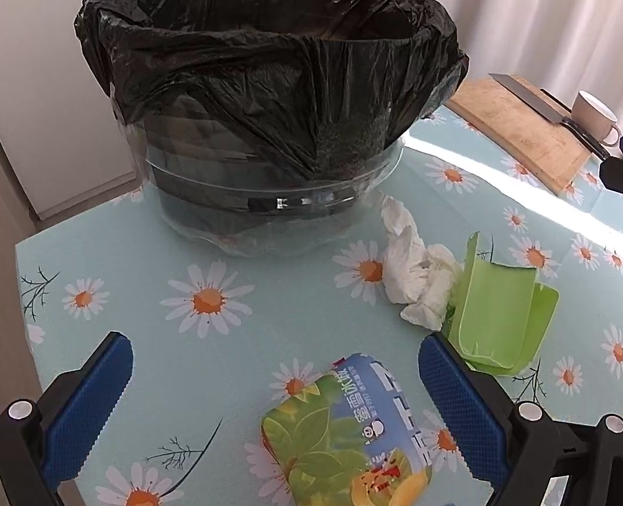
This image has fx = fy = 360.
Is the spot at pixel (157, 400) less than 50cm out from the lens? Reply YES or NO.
YES
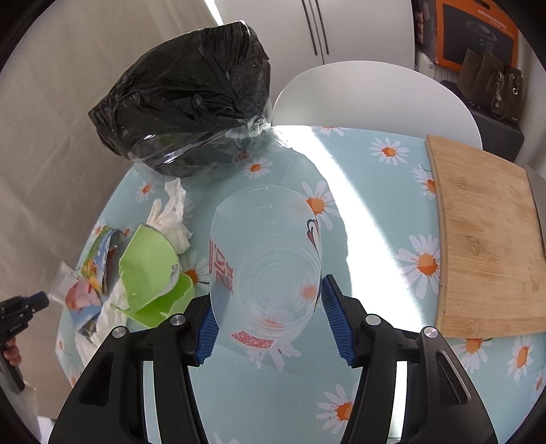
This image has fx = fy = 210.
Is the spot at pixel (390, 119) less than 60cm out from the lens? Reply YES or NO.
YES
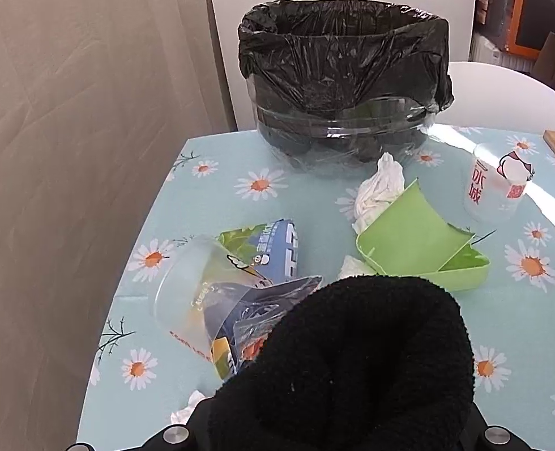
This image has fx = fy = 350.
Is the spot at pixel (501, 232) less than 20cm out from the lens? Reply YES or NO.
NO
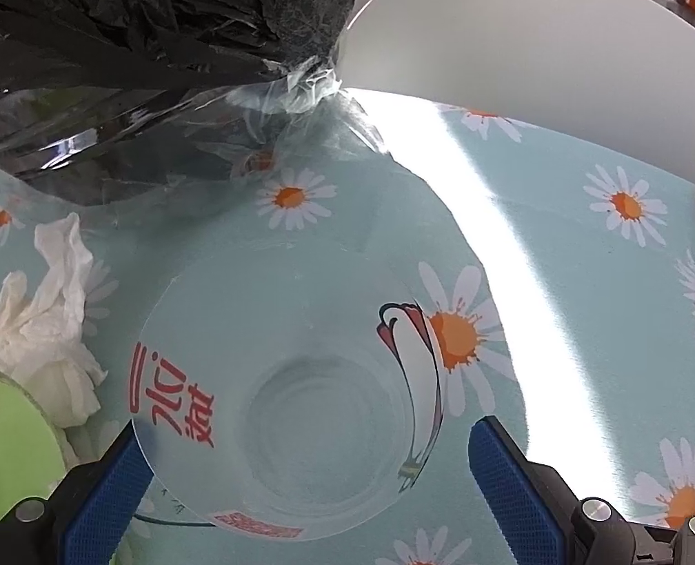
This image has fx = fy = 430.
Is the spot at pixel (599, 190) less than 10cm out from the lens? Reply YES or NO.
NO
